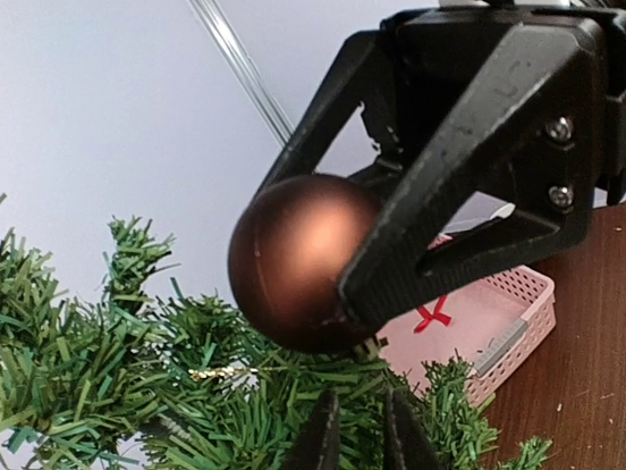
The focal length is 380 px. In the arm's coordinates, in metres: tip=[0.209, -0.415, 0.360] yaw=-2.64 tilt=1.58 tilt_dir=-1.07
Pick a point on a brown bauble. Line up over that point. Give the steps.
Brown bauble: at (301, 231)
Where the gripper would land: (362, 407)
Gap right in the image ≈ 0.012 m, after correcting for the viewing angle (in raw pixels, the point is left of the landing spot)
Gap up in the image ≈ 0.009 m
Image right, in the arm's axes = (cos(yaw), sin(yaw)) = (cos(-2.64), sin(-2.64)) = (-0.877, -0.481)
Image up, in the arm's axes = (-sin(yaw), cos(yaw)) = (0.481, -0.877)
Move = gap right * image right + gap up * image up = 0.012 * (-0.877, -0.481) + 0.009 * (0.481, -0.877) = (-0.006, -0.014) m
Goal = tip + move = (0.209, -0.415) + (-0.006, -0.014) = (0.203, -0.429) m
Distance to move = sqrt((-0.006)^2 + (-0.014)^2) = 0.015 m
Lined up to begin with (within 0.02 m)? 0.015 < 0.02, so yes
